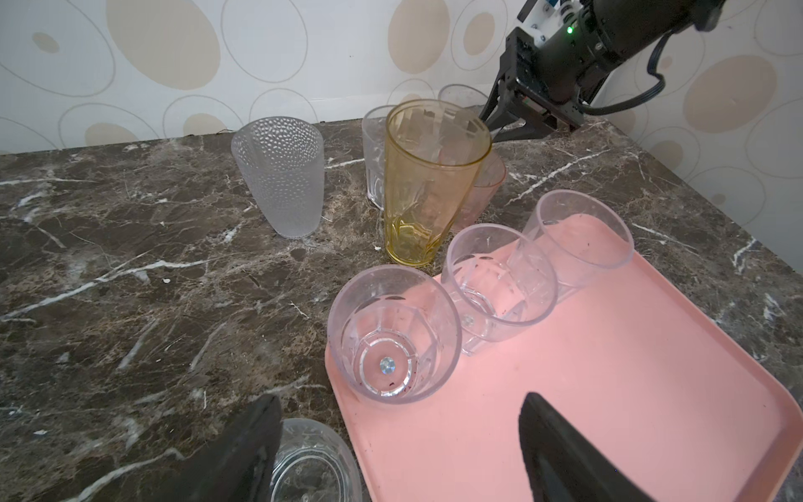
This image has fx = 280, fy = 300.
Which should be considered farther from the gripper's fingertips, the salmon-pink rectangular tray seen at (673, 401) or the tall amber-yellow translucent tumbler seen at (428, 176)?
The salmon-pink rectangular tray
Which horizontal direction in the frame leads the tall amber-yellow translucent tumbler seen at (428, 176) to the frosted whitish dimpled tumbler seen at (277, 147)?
Left
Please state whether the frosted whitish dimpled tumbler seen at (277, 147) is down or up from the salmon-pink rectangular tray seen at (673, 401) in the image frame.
Up
